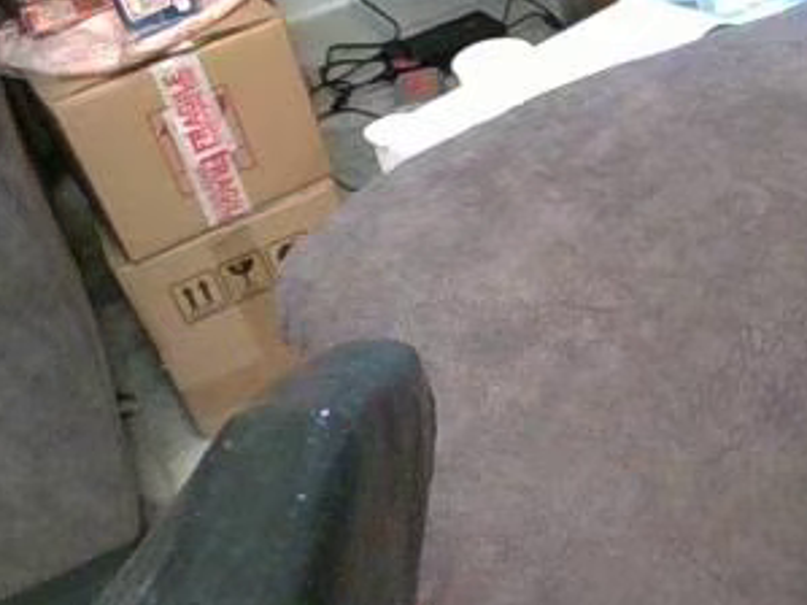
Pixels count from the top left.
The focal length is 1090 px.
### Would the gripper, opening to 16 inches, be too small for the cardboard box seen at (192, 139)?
No

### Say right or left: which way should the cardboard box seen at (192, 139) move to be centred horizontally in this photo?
Right

